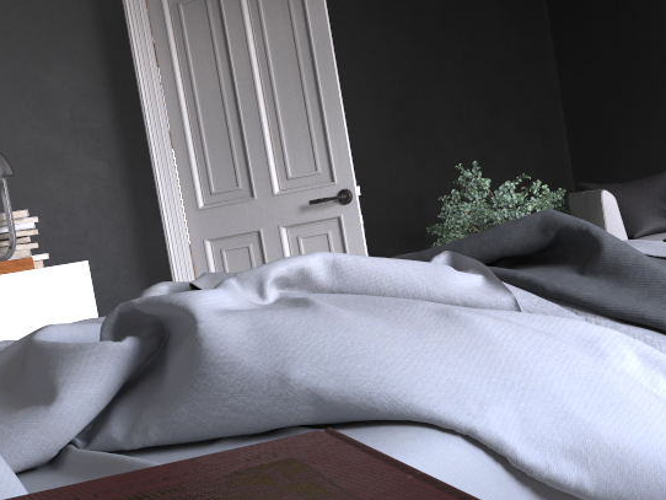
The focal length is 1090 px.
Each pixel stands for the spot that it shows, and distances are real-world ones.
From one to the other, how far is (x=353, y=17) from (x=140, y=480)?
6.71 meters

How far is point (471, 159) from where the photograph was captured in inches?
313

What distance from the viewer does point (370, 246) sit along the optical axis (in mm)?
7082

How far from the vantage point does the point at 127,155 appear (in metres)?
5.79

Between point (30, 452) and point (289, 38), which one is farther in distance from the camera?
point (289, 38)

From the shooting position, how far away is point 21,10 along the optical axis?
543 centimetres

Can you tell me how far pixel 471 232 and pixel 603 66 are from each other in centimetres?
229

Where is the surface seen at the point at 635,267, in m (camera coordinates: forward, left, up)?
(1.93, -0.53, -0.03)

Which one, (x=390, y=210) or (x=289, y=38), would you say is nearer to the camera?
(x=289, y=38)

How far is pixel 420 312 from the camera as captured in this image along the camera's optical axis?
1.65 metres

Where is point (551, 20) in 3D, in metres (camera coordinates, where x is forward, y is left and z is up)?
(8.88, -1.75, 1.84)

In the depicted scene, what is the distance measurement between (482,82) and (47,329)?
6752 millimetres

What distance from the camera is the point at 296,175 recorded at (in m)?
5.66

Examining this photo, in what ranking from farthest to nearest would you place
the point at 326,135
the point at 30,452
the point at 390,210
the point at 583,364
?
the point at 390,210 → the point at 326,135 → the point at 583,364 → the point at 30,452

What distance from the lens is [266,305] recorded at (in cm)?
172

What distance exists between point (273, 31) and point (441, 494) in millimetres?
5272

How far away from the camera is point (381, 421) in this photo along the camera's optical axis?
1.47 meters

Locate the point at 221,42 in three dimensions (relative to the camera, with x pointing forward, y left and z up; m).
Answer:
(5.81, 0.59, 1.09)

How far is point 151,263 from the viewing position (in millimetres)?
5825

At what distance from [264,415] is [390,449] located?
0.19 m

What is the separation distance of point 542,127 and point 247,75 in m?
3.61

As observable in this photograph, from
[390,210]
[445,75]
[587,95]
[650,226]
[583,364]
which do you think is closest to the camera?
[583,364]

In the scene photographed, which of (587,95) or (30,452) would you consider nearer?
(30,452)
